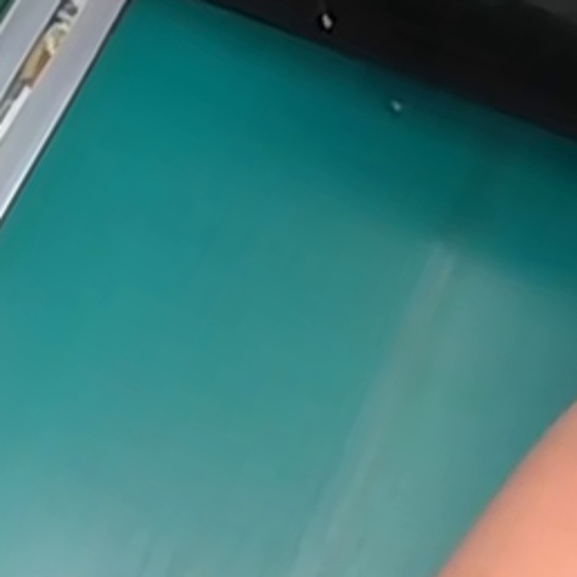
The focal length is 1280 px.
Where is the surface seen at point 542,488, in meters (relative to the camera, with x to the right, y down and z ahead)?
(0.071, 0.056, 0.374)

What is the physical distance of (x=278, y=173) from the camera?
534 mm

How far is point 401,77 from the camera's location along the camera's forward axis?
0.489 m

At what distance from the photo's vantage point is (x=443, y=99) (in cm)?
49.1

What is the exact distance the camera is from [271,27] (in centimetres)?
49.1

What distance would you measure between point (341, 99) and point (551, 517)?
0.650ft

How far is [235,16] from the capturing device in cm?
49.5

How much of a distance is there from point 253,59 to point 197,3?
0.032 m

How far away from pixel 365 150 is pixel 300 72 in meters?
0.043

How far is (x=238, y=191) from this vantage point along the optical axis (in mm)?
545

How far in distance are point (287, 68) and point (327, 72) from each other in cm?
1.6

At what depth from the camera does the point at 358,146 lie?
51.4 cm

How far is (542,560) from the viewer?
359 mm

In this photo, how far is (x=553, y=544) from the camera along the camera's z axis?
361mm

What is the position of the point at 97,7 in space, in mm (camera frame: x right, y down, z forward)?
(-76, -112, 502)

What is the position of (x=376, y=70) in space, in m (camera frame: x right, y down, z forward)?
(0.034, -0.083, 0.488)
